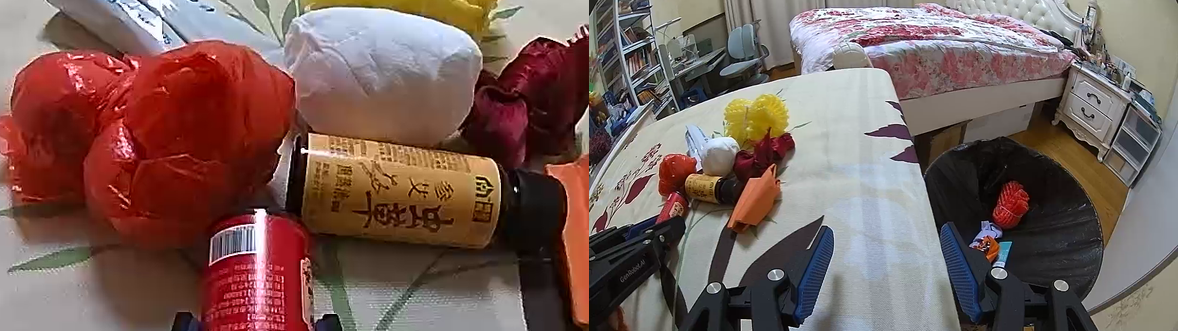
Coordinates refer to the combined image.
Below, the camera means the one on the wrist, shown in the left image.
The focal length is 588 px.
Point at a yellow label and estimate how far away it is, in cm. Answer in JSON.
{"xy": [400, 195], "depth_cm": 13.0}
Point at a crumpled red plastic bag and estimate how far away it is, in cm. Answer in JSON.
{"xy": [153, 138], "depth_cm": 11.9}
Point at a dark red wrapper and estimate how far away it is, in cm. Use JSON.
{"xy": [536, 100], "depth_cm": 16.0}
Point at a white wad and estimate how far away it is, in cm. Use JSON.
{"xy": [384, 77], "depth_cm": 13.9}
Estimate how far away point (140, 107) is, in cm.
11.9
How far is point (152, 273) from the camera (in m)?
0.137
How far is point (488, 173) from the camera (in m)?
0.132
